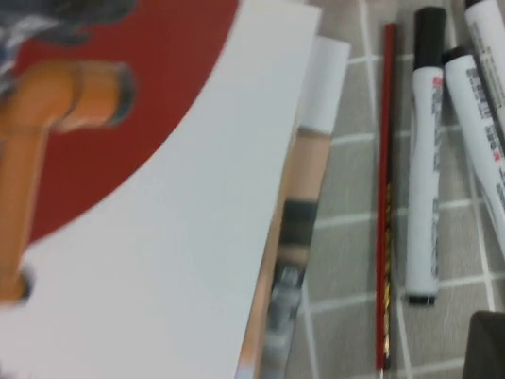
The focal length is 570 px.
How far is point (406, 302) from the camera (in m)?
0.286
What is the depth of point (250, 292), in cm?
25.6
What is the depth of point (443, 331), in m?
0.287
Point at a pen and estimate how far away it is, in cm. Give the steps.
Position in the image: (425, 174)
Edge pixels: (411, 155), (438, 156)
Span in pixels = √((438 - 411)² + (156 - 155)²) = 27 px
Real span ≈ 1.3 cm
Distance from the camera = focal length · real span / span in pixels = 570 · 1.3 / 27 = 27.4 cm
